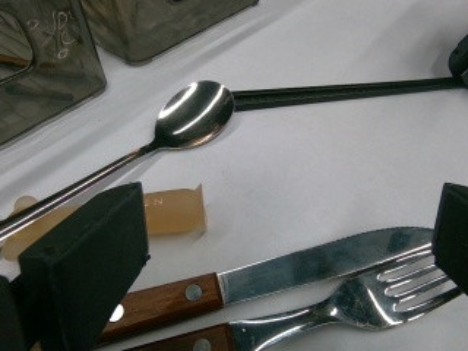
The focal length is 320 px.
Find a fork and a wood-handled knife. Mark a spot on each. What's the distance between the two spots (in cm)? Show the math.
Fork: pixel (361, 297), depth: about 12.3 cm
Wood-handled knife: pixel (318, 266), depth: about 13.0 cm
Gap in the image plane: about 1.9 cm
Depth gap = 13.0 - 12.3 = 0.7 cm
Total distance = sqrt(gap in the image plane^2 + depth gap^2) = sqrt(1.9^2 + 0.7^2) = 2.0 cm
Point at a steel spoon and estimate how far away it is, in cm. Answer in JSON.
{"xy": [193, 113], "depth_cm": 17.5}
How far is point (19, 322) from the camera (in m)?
0.051
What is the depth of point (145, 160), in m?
0.164
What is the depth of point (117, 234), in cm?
7.4
